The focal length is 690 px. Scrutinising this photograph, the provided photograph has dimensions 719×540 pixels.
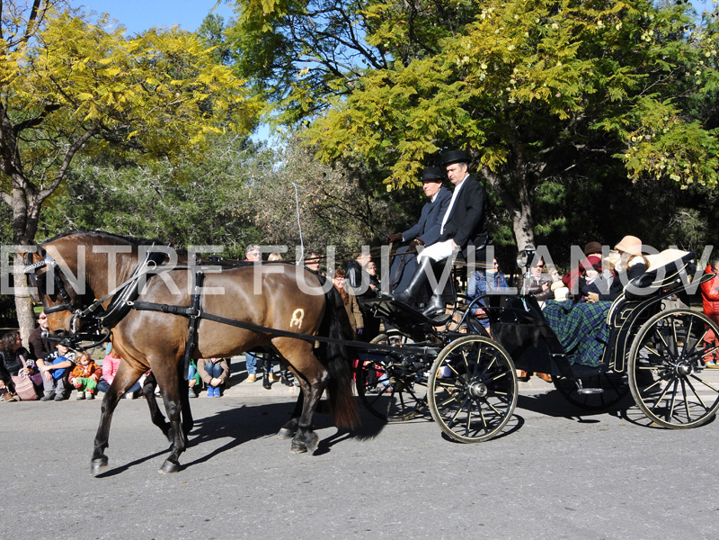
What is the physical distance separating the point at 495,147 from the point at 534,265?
6343 mm

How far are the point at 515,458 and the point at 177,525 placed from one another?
2770 mm

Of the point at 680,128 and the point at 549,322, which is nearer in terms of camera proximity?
the point at 549,322

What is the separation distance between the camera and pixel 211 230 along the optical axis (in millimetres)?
23588

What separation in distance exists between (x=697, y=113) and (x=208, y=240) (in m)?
16.1

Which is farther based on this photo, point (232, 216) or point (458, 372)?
point (232, 216)

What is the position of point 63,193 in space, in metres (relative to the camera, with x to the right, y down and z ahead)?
(-6.04, -1.55, 13.93)

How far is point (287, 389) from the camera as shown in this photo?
970 cm

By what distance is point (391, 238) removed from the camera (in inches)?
268

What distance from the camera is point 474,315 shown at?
268 inches

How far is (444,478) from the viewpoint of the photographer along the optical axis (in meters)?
5.10

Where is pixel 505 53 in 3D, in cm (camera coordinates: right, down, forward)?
(247, -366, 1165)

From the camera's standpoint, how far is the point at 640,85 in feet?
47.1

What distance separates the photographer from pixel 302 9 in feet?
49.2

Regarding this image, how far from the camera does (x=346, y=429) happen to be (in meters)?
6.97

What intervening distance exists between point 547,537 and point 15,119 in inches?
553

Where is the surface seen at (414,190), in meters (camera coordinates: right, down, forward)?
(1.51, -2.17, 18.77)

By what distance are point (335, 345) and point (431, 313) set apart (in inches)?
37.1

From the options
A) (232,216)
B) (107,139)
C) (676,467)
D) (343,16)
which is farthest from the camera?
(232,216)

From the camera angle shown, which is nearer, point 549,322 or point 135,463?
point 135,463

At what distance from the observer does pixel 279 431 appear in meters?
6.84

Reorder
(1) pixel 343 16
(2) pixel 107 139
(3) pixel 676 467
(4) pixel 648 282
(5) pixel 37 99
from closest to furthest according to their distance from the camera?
1. (3) pixel 676 467
2. (4) pixel 648 282
3. (5) pixel 37 99
4. (2) pixel 107 139
5. (1) pixel 343 16

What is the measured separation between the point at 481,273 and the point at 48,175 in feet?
30.1
